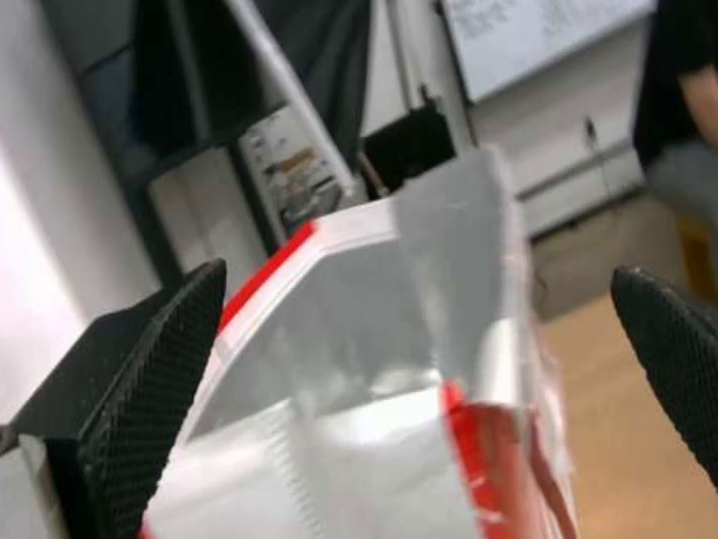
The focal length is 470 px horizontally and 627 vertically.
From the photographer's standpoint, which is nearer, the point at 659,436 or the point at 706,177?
the point at 659,436

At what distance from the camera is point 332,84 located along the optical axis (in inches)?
47.69

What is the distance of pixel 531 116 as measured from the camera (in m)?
2.570

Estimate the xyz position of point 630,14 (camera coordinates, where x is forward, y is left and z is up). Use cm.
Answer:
(215.1, -130.6, 91.6)

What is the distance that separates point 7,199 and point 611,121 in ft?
8.902

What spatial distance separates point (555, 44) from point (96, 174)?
6.792ft

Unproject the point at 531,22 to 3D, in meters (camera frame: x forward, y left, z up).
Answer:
(2.178, -0.829, 0.887)

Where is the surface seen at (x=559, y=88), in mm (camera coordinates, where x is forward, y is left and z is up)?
(2511, -1110, 749)

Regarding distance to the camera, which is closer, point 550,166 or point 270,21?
point 270,21

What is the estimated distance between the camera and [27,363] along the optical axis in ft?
2.649

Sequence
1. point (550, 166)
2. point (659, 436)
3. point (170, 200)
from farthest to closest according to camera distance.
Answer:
point (550, 166) → point (170, 200) → point (659, 436)

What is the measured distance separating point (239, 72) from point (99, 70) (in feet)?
1.255

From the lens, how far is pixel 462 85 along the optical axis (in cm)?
228.8

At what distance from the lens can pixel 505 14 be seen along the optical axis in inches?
85.62

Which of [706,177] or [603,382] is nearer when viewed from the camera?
[603,382]

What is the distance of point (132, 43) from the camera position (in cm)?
87.2

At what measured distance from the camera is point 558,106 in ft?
8.334

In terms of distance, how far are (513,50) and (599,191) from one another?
89.6cm

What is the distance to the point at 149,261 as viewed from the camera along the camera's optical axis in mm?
960

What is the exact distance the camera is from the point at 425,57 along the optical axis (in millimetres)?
2434

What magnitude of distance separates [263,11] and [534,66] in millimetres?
1587

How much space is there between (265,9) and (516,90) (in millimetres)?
1808

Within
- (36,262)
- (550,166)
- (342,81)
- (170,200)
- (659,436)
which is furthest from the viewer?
(550,166)
